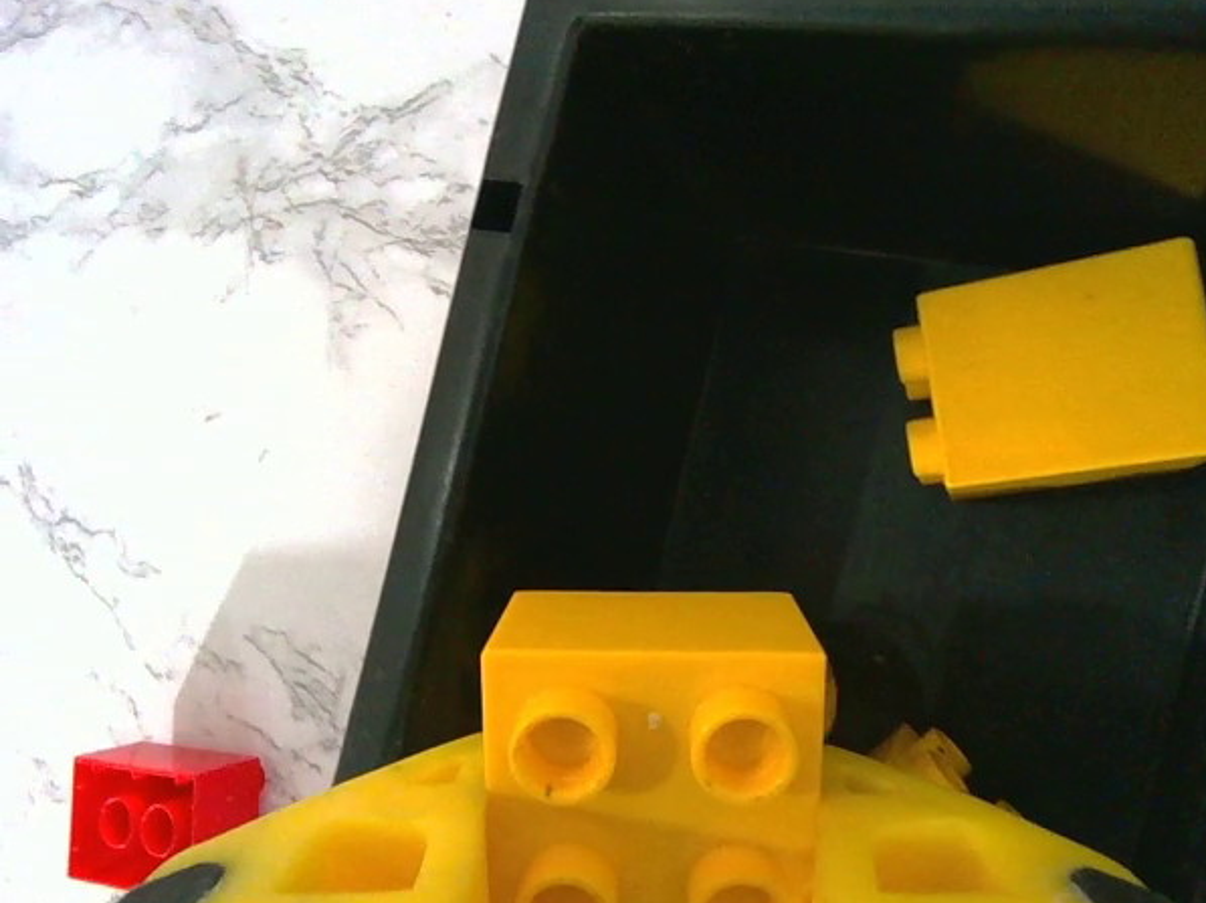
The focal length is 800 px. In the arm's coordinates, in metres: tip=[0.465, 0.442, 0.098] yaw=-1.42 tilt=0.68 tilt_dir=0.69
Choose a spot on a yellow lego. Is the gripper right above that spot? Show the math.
Yellow lego: at (651, 738)
Where the gripper would land: (651, 786)
Offset right in the picture: about 0.009 m
Offset up in the picture: about 0.010 m
Picture right, in the arm's axes = (cos(yaw), sin(yaw)) = (cos(-1.42), sin(-1.42)) = (0.150, -0.989)
Picture up, in the arm's axes = (-sin(yaw), cos(yaw)) = (0.989, 0.150)
Move = offset right * picture right + offset up * picture up = 0.009 * (0.150, -0.989) + 0.010 * (0.989, 0.150) = (0.011, -0.007) m
Goal = tip + move = (0.465, 0.442) + (0.011, -0.007) = (0.476, 0.435) m
Length of the move = sqrt(0.011^2 + (-0.007)^2) = 0.013 m
Lined up (within 0.02 m)? 0.013 < 0.02, so yes
